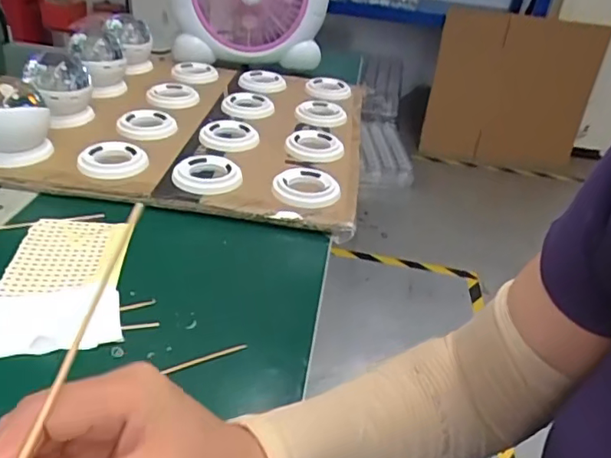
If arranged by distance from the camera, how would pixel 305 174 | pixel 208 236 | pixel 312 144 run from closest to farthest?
pixel 208 236 < pixel 305 174 < pixel 312 144

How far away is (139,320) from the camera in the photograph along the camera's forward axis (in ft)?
1.39

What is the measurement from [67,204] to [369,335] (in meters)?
1.32

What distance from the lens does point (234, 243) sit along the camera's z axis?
0.54 metres

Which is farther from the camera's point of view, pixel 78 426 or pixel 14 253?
pixel 14 253

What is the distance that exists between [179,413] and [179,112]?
624mm

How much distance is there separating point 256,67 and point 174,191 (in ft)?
1.59

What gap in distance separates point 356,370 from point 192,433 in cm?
151.2

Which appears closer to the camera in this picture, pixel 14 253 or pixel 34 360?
pixel 34 360

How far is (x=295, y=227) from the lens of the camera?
559 millimetres

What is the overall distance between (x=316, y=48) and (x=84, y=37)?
16.96 inches

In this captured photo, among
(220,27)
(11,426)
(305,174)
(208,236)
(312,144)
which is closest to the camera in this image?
(11,426)

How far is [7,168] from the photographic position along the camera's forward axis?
1.950 ft

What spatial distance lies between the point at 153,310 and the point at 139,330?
0.074 ft

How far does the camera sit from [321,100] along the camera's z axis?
2.823 feet

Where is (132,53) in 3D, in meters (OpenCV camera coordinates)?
(-0.284, -0.288, 0.915)

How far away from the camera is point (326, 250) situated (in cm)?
53.3

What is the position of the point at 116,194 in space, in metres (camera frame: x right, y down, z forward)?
(-0.195, -0.035, 0.576)

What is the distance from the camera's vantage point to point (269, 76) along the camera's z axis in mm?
940

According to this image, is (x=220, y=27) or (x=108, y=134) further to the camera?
(x=220, y=27)

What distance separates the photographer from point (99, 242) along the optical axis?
509 mm

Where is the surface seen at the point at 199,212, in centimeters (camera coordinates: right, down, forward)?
(-10.8, -1.7, 57.1)

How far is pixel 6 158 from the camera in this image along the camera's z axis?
0.61 m
